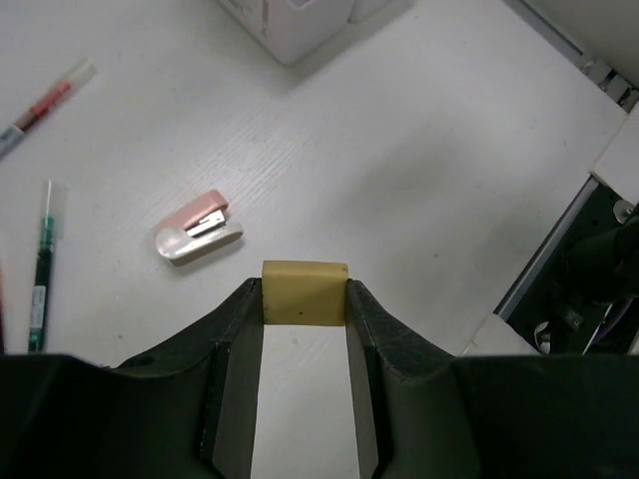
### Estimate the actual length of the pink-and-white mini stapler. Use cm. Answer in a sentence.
Physically, the pink-and-white mini stapler is about 5.6 centimetres in length.

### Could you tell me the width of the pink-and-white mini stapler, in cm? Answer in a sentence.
Width-wise, the pink-and-white mini stapler comes in at 3.9 centimetres.

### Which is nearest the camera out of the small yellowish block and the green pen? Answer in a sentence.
Between the green pen and the small yellowish block, the nearer to the camera turns out to be the small yellowish block.

